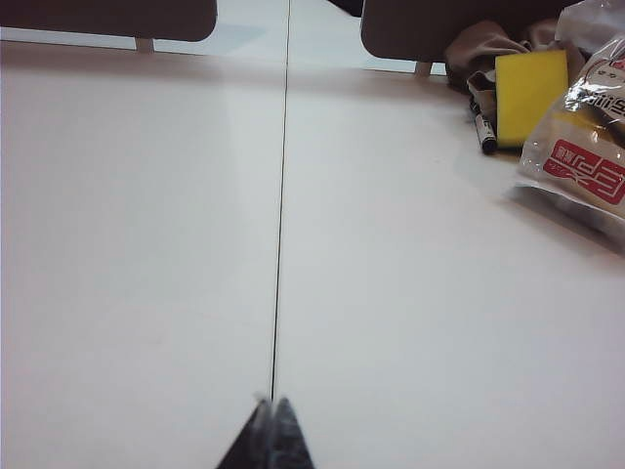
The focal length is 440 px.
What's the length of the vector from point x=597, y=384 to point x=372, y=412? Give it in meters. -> Approximately 0.134 meters.
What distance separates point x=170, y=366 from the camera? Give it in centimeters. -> The depth is 23.4 centimeters.
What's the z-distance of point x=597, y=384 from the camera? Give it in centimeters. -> Approximately 25.3 centimeters.
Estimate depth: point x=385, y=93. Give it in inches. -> Roughly 23.7 inches from the viewpoint.
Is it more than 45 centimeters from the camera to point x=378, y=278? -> No.
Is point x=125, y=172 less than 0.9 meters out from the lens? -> Yes.
